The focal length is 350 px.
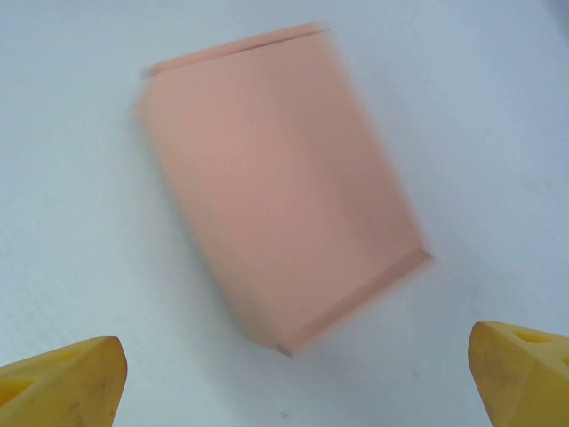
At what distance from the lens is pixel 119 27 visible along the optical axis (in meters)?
0.200

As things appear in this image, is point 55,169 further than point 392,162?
No

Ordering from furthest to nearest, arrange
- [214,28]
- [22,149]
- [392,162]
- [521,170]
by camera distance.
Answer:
1. [521,170]
2. [392,162]
3. [214,28]
4. [22,149]

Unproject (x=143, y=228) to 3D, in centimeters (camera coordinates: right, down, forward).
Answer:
(-7.7, 0.8, 18.8)

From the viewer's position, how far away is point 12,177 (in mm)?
170

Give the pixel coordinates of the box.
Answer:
(280, 181)

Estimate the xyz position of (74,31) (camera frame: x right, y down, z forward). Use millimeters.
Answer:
(-118, -101, 191)

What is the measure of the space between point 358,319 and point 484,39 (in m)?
0.276

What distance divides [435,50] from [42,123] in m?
0.288

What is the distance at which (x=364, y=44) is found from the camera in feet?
0.861

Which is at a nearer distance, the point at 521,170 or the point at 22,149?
the point at 22,149

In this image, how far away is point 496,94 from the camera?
30.6 centimetres

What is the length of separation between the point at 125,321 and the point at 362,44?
246mm

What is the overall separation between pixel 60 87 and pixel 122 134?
0.039m

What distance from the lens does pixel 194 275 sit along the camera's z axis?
193 millimetres

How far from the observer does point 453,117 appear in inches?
11.15

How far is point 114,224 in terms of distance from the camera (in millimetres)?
183

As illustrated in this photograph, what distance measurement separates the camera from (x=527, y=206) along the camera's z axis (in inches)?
11.73
